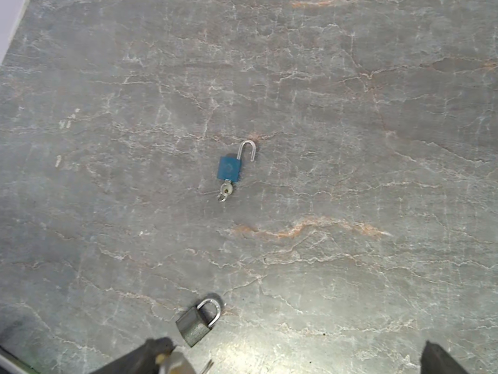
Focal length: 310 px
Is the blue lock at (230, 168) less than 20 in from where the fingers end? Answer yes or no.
Yes

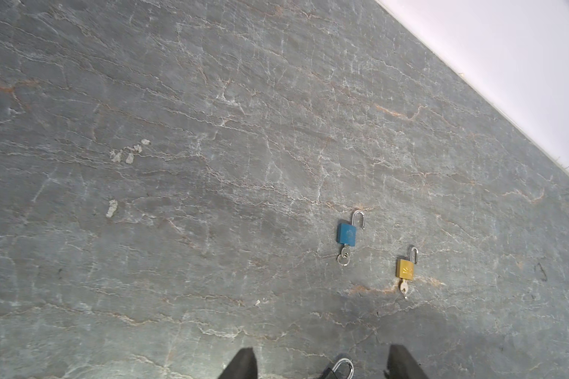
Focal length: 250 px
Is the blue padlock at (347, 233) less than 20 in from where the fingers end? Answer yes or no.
Yes

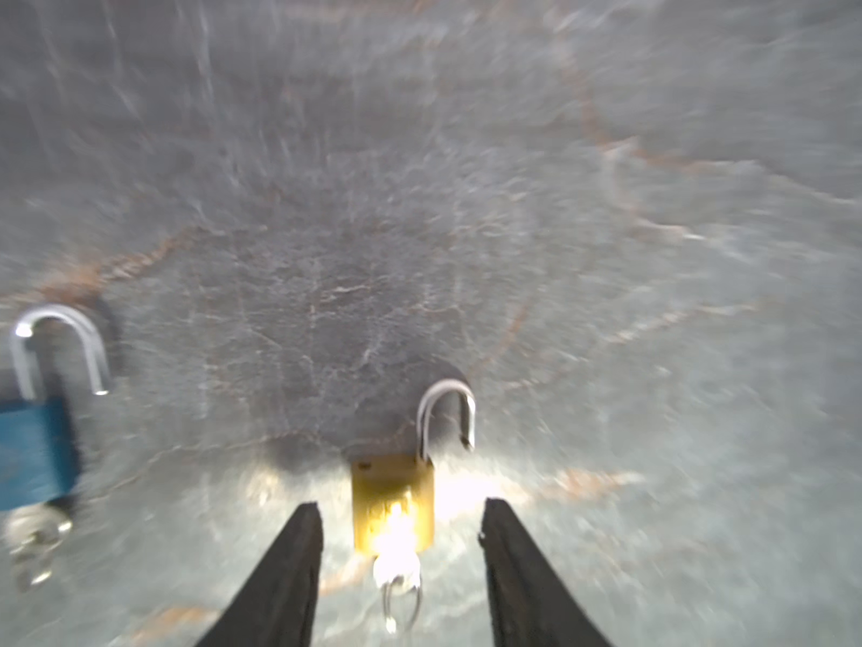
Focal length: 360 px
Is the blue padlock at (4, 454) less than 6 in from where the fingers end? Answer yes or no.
Yes

